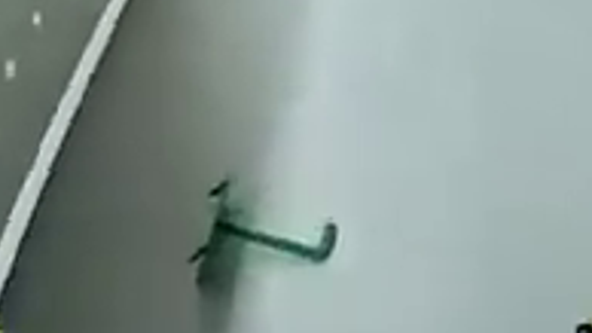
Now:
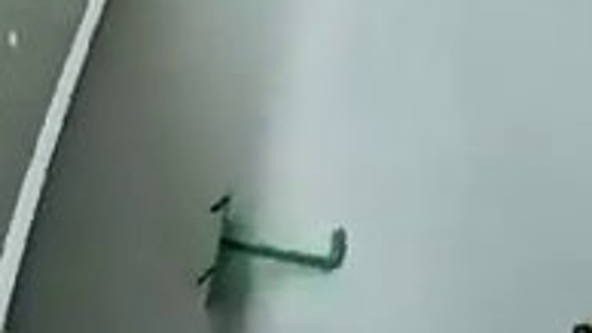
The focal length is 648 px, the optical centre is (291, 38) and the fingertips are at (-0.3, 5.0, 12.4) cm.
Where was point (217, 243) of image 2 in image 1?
[212, 225]
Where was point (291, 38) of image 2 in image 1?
[304, 44]
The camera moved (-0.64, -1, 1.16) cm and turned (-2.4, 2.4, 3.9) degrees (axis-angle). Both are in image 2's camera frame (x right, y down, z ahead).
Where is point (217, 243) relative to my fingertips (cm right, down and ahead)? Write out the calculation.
Match in image 1: (212, 225)
Lens distortion: small
With the camera's turn undone = (212, 225) rotated by (2.4, -2.4, -3.9) degrees = (197, 203)
Parallax in y = 203 - 243 = -40 px
Pixels from centre = 203 - 38 = 165 px
Depth = (focal length * move down - pixels from centre * move ahead) / parallax = (648 * (-1) - 165 * 1.16) / (-40) = (-648 - 191.4) / (-40) = -839.4 / (-40) = 21.0 cm
Right of the camera: about -2.5 cm
Down from the camera: about 6.9 cm
Offset = (right, down, depth) - fingertips = (-2.5, 6.9, 21.0) - (-0.3, 5.0, 12.4) = (-2.2, 1.9, 8.6) cm
Between the fingers? no
